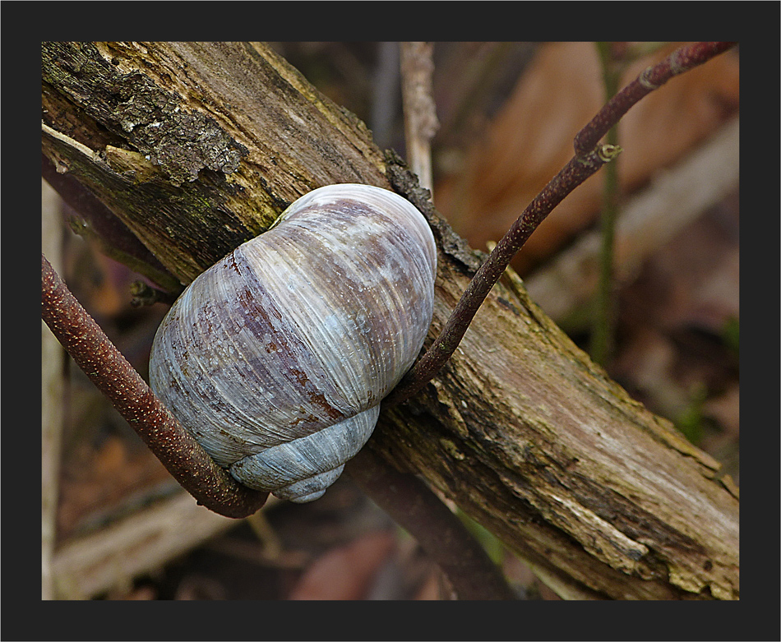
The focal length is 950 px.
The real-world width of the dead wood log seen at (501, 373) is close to 30 mm.
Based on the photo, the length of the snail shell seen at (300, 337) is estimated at 37 mm.
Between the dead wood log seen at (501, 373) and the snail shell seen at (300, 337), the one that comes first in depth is the snail shell.
